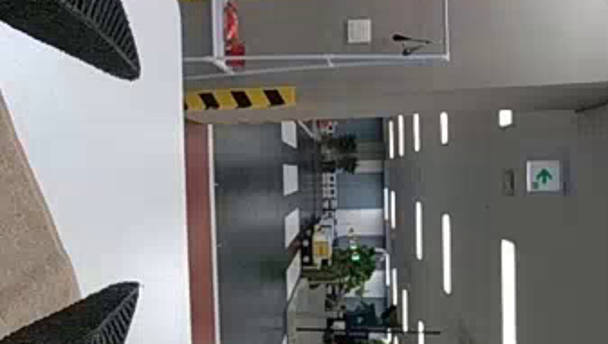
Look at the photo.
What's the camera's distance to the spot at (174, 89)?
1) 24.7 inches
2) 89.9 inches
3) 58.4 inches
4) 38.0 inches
1
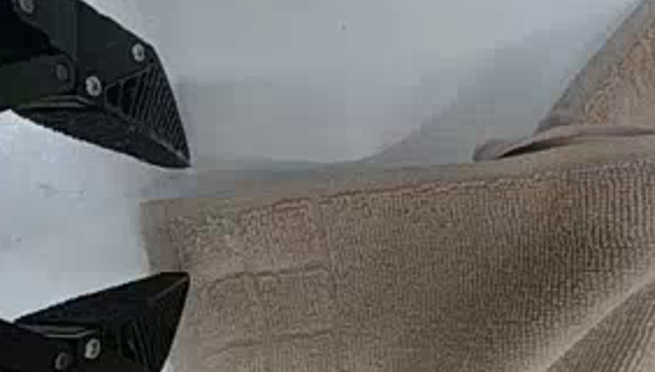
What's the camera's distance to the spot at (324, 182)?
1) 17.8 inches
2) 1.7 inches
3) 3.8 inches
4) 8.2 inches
4
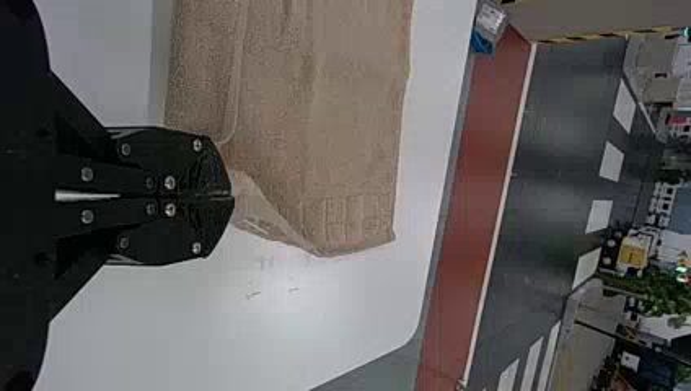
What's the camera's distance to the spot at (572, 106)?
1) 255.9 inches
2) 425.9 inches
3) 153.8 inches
3
